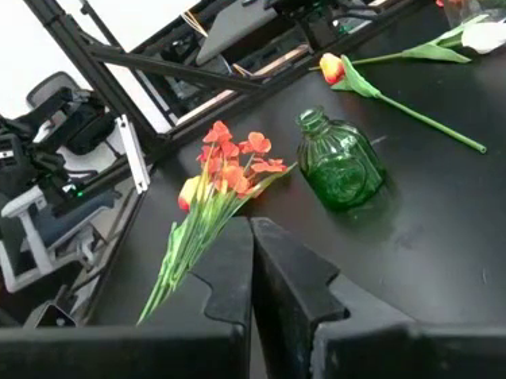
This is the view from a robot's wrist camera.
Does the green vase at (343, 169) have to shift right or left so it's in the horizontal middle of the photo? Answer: Left
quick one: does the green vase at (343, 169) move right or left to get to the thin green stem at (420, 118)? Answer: Right
